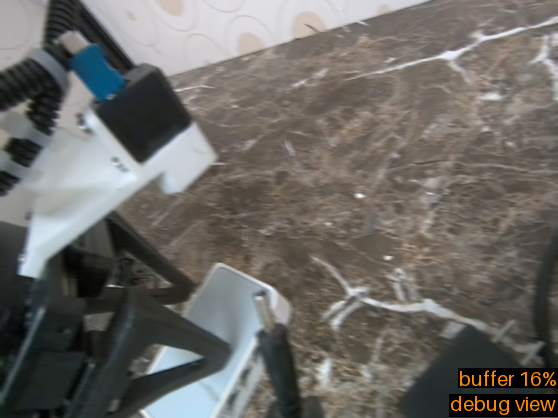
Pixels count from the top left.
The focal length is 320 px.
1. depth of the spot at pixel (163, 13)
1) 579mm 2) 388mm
1
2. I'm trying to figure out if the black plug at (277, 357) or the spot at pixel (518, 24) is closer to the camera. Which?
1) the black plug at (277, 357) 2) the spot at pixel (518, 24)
1
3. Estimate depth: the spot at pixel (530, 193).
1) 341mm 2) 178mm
2
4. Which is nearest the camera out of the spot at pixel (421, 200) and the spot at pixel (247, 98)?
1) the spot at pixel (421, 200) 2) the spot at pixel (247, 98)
1
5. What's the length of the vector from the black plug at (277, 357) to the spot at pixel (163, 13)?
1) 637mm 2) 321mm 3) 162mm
1
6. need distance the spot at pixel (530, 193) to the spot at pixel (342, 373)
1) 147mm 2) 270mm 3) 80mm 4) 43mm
1
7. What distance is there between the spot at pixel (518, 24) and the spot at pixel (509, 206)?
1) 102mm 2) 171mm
2
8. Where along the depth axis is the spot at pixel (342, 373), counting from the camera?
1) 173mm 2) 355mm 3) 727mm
1
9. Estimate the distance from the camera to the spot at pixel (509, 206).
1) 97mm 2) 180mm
2
